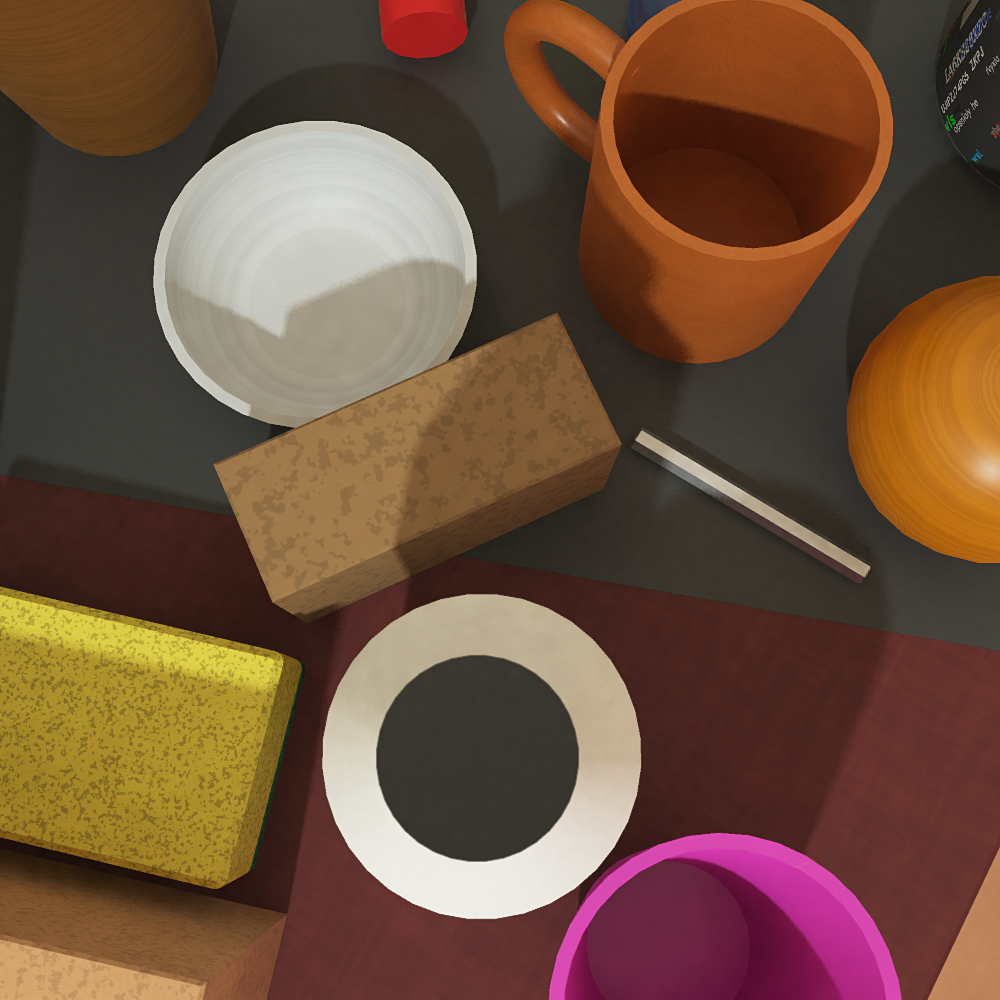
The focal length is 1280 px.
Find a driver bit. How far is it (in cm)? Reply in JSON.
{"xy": [751, 506], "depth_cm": 35.5}
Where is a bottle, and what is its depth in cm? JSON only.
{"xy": [481, 756], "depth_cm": 18.9}
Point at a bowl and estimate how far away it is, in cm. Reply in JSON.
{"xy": [313, 270], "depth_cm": 37.0}
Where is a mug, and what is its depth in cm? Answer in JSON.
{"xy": [711, 161], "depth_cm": 37.6}
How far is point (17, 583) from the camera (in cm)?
35.8
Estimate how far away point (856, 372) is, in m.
0.335
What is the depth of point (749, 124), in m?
0.356
